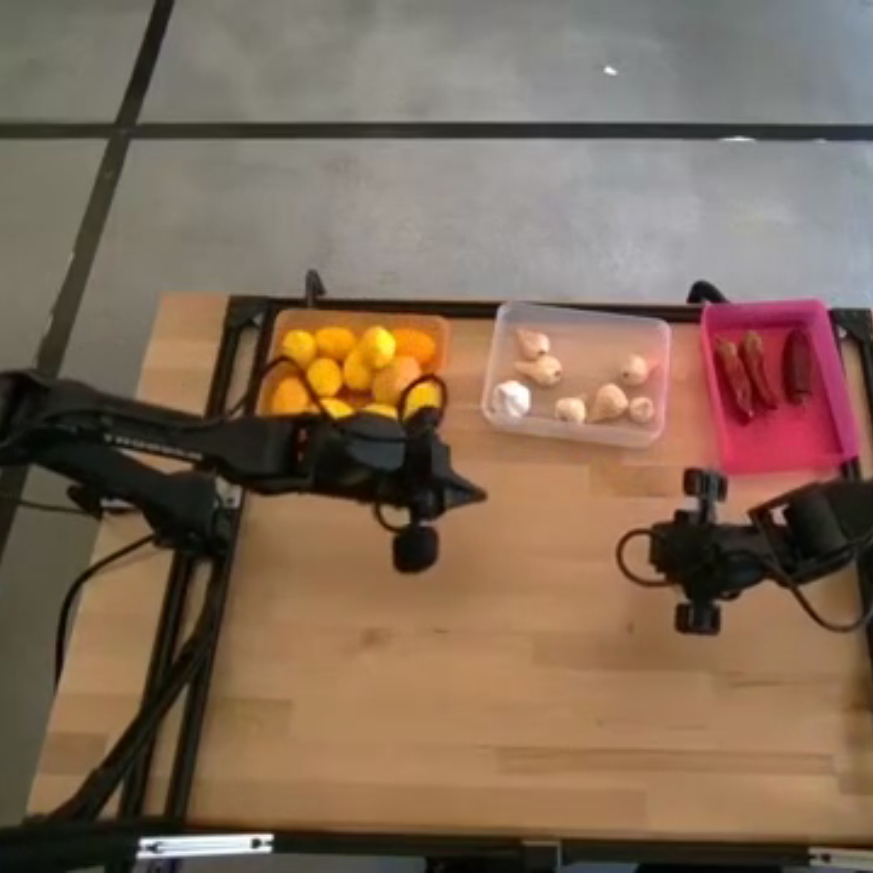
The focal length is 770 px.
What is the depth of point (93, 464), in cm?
80.2
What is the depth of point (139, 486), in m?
0.856
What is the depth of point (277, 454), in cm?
76.2
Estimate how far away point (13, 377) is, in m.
0.721
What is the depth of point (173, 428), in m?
0.729
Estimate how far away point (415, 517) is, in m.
0.850
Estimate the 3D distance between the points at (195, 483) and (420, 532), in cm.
30.0
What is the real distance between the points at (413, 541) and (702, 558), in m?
0.301
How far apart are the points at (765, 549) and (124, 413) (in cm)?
60.6
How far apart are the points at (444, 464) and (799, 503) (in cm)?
35.2
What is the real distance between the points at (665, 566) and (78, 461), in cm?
60.8
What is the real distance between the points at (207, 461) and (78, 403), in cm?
12.3
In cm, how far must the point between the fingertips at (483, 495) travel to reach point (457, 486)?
3.9
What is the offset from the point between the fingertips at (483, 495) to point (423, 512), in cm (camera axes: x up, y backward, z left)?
-1.5, 5.6, 6.4
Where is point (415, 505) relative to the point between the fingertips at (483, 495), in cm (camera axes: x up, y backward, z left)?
-0.6, 6.2, 7.1
